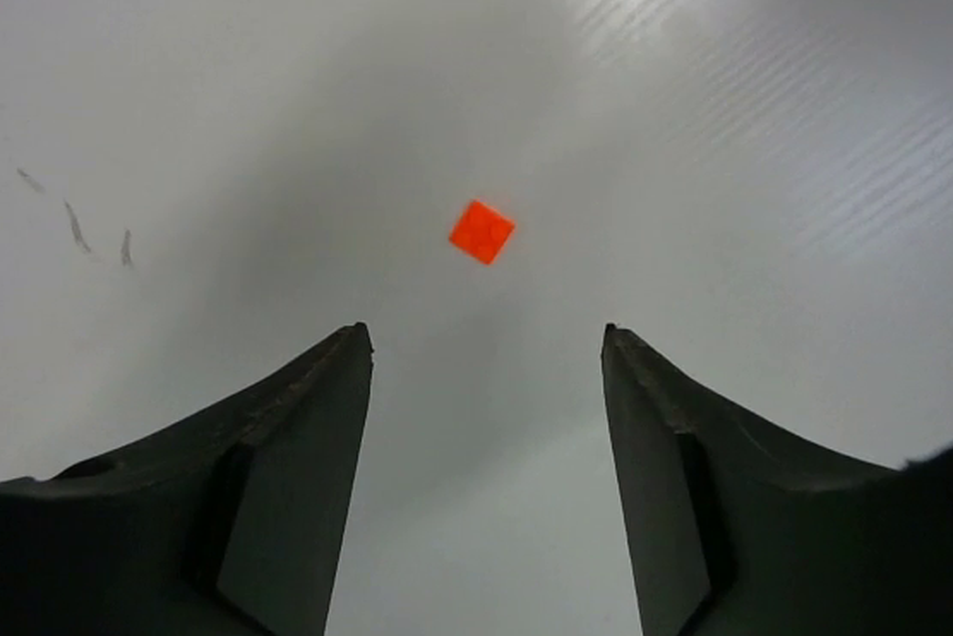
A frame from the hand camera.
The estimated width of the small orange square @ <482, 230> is 1.7 cm.
